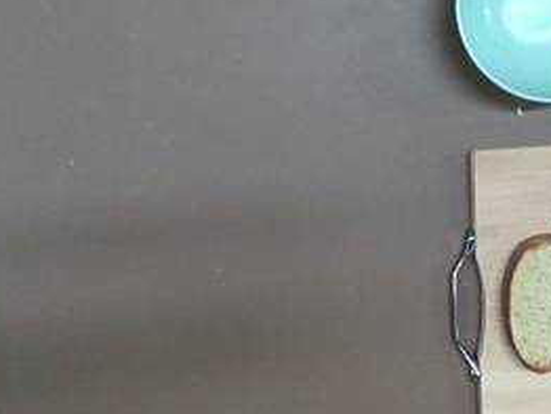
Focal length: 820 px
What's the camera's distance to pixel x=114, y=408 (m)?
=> ~0.646 meters
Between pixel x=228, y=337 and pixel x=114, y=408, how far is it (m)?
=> ~0.107 meters
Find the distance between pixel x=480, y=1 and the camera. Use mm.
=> ~567 millimeters
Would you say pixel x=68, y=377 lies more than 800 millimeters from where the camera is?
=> no
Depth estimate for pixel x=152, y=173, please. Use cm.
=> ~61.7 centimeters
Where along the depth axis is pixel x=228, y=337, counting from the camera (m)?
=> ~0.631 meters
